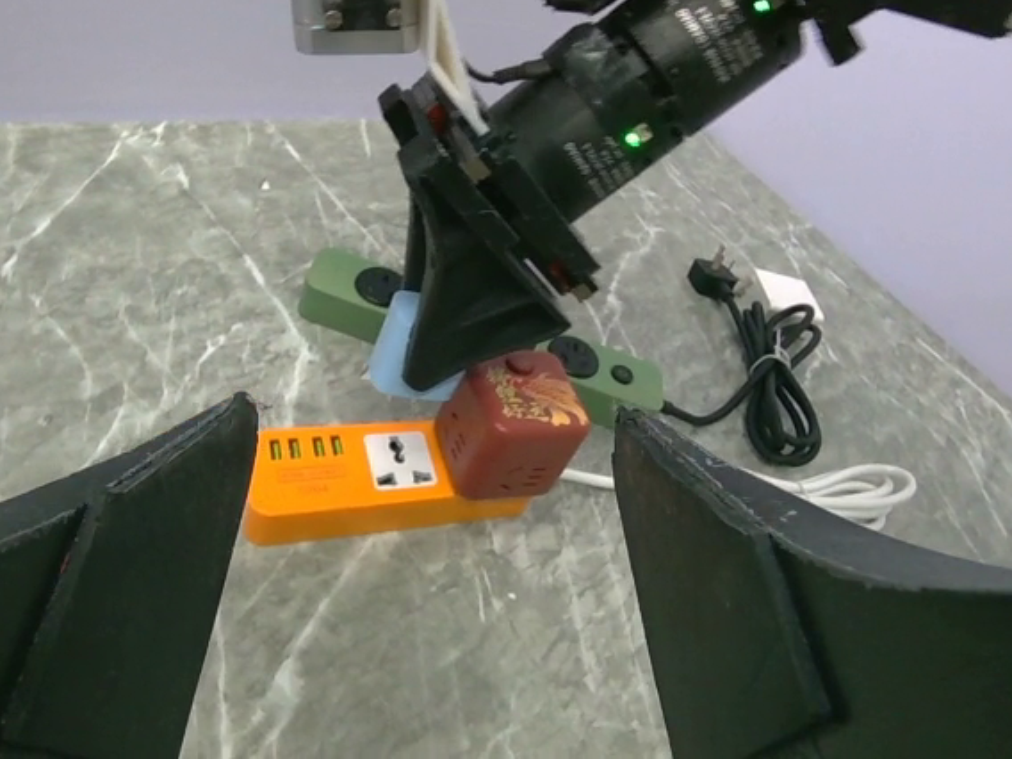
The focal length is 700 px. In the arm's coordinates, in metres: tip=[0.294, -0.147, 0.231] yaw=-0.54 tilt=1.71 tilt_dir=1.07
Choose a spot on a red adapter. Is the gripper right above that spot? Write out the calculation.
Red adapter: pixel (512, 424)
Going straight down, the gripper lands at: (297, 744)
Offset right in the picture ≈ 0.067 m
Offset up in the picture ≈ 0.116 m
Picture right, in the arm's axes = (cos(yaw), sin(yaw)) = (cos(-0.54), sin(-0.54)) = (0.858, -0.514)
Picture up, in the arm's axes = (-sin(yaw), cos(yaw)) = (0.514, 0.858)
Move = offset right × picture right + offset up × picture up = 0.067 × (0.858, -0.514) + 0.116 × (0.514, 0.858) = (0.117, 0.065) m
Target = tip + move = (0.294, -0.147) + (0.117, 0.065) = (0.411, -0.082) m
Distance to move = √(0.117² + 0.065²) = 0.134 m
Lined up (within 0.02 m)? 0.134 ≥ 0.02, so no
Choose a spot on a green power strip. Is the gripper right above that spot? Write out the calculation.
Green power strip: pixel (624, 380)
Going straight down, the gripper lands at: (297, 744)
Offset right in the picture ≈ 0.171 m
Offset up in the picture ≈ 0.228 m
Picture right, in the arm's axes = (cos(yaw), sin(yaw)) = (cos(-0.54), sin(-0.54)) = (0.858, -0.514)
Picture up, in the arm's axes = (-sin(yaw), cos(yaw)) = (0.514, 0.858)
Move = offset right × picture right + offset up × picture up = 0.171 × (0.858, -0.514) + 0.228 × (0.514, 0.858) = (0.264, 0.108) m
Target = tip + move = (0.294, -0.147) + (0.264, 0.108) = (0.558, -0.039) m
Distance to move = √(0.264² + 0.108²) = 0.285 m
Lined up (within 0.02 m)? 0.285 ≥ 0.02, so no
